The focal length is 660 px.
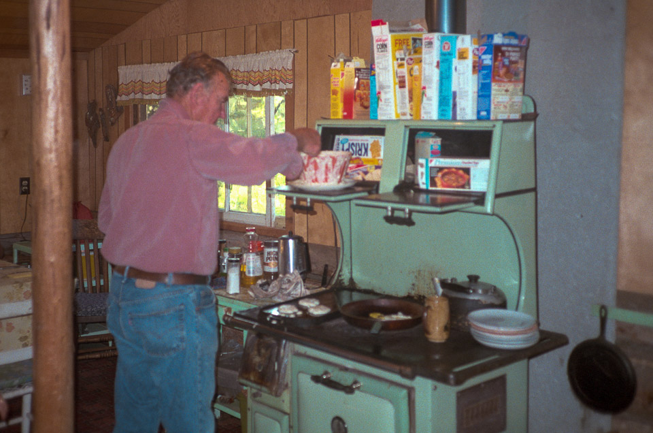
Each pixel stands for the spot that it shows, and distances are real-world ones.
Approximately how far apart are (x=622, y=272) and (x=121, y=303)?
61.8 inches

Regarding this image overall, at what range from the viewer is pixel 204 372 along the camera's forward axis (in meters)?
2.08

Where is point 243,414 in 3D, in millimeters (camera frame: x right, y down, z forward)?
(-345, 819, 2736)

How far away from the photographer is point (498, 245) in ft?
7.01

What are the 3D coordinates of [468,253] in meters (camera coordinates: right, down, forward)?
(0.48, 0.12, 2.21)

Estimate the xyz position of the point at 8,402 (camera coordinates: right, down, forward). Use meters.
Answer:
(-1.56, 0.91, 3.23)

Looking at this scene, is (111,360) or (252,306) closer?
(252,306)

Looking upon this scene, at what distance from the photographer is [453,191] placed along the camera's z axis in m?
2.03

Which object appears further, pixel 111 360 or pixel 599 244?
pixel 111 360

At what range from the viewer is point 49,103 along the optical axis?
1698 mm

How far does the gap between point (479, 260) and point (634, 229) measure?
0.48m

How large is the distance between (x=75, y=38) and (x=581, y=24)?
4020 millimetres

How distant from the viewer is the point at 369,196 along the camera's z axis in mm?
2088

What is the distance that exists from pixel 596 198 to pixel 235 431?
1.94 m

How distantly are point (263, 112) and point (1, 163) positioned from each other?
2.29 m

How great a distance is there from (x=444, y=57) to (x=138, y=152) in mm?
987

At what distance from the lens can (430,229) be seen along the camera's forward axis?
7.59 feet

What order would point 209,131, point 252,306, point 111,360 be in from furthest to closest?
point 111,360
point 252,306
point 209,131

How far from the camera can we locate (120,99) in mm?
4938

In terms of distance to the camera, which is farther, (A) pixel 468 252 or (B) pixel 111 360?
(B) pixel 111 360

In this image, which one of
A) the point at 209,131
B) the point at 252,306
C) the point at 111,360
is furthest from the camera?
the point at 111,360

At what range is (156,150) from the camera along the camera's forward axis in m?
1.99

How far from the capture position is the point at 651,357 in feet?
6.64
